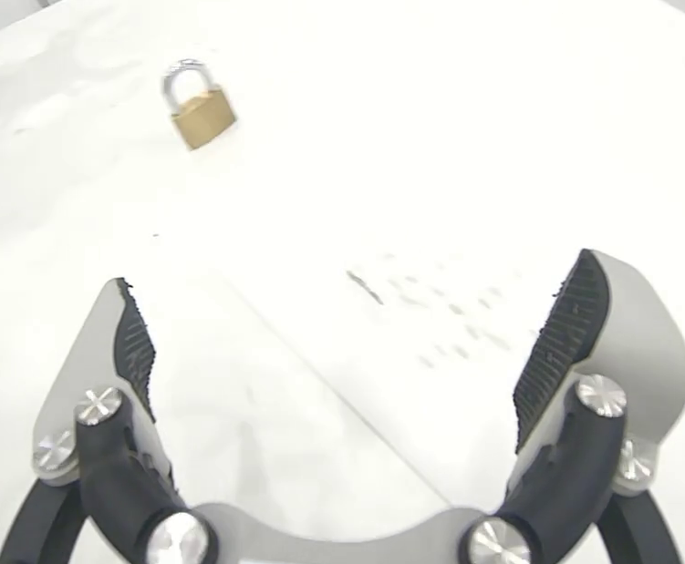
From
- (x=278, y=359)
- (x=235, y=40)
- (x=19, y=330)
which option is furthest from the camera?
(x=235, y=40)

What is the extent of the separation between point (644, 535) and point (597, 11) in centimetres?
40.2

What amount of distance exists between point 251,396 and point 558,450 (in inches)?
7.01

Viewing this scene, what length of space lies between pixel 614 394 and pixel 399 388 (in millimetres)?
146

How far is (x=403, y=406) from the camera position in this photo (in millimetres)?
217

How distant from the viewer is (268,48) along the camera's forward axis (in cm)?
37.0

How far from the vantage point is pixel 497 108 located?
0.301 meters

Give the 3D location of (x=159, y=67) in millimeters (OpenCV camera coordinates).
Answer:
(-169, -200, 380)

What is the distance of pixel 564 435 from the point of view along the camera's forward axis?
7.6 cm

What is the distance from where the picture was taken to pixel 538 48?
1.068 ft

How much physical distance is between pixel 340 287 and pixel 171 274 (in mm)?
111

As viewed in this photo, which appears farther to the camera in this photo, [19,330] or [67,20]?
[67,20]

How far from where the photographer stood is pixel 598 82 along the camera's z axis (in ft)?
0.988

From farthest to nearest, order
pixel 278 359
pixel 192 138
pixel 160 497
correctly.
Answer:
1. pixel 192 138
2. pixel 278 359
3. pixel 160 497

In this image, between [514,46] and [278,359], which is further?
[514,46]

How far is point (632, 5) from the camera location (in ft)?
1.103

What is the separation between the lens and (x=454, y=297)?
240 mm

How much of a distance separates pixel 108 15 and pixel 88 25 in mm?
25

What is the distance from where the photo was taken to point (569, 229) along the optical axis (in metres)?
0.251

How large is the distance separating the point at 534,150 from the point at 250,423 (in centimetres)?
23.8

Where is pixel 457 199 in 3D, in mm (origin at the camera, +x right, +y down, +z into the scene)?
(72, -52, 270)

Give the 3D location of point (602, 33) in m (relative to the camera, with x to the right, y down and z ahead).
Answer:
(0.203, -0.193, 0.325)

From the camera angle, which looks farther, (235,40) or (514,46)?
(235,40)
